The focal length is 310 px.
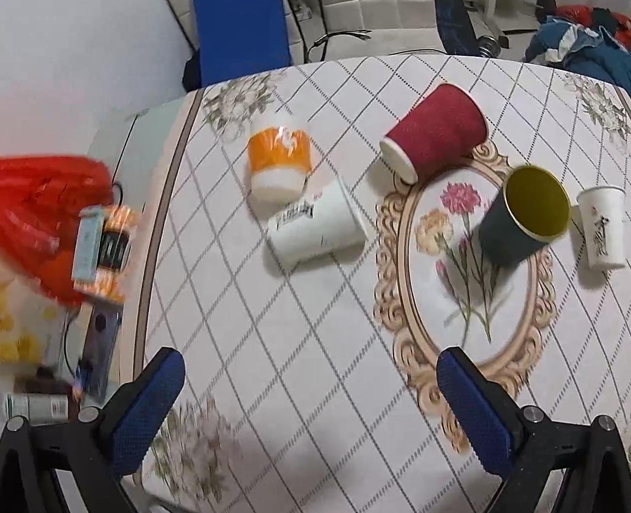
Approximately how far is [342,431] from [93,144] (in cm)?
74.4

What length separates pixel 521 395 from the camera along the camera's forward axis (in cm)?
24.0

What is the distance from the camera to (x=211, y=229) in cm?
37.5

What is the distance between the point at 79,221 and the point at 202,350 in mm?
287

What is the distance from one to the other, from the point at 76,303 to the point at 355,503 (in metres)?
0.50

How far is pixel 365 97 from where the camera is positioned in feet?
1.26

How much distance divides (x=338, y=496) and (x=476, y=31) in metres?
2.08

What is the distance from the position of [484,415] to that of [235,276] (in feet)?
1.02

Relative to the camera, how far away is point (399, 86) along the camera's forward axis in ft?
1.24

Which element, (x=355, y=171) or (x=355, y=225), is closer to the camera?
(x=355, y=225)

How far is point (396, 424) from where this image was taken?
0.26 metres

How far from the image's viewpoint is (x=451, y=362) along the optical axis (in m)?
0.10

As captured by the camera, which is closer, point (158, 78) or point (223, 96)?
point (223, 96)

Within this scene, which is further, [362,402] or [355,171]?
[355,171]

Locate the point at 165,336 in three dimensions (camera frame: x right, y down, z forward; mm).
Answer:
(-192, 103, 348)

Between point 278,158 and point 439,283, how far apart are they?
0.692 feet

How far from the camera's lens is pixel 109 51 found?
1.722 ft

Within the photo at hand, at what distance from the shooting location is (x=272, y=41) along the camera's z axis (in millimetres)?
733

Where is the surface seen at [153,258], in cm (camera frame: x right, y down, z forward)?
(-22.8, 0.2, 38.6)

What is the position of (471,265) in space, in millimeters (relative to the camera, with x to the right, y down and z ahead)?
(164, 9, 292)

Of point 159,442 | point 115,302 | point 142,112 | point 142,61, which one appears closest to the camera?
point 159,442

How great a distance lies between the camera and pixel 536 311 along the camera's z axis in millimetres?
260

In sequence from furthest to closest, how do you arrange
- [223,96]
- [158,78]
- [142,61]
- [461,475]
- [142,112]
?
[158,78] → [142,61] → [142,112] → [223,96] → [461,475]
